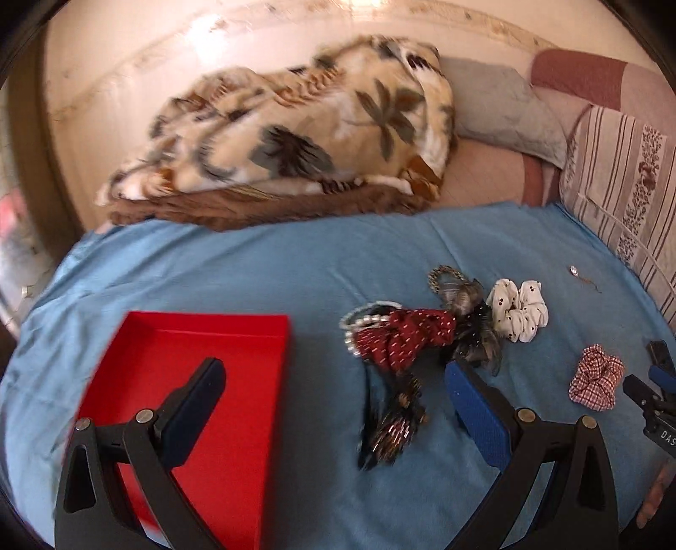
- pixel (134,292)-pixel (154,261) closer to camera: Pixel (134,292)
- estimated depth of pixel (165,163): 441 millimetres
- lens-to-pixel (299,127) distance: 376 millimetres
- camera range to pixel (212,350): 262 millimetres
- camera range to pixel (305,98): 383 millimetres
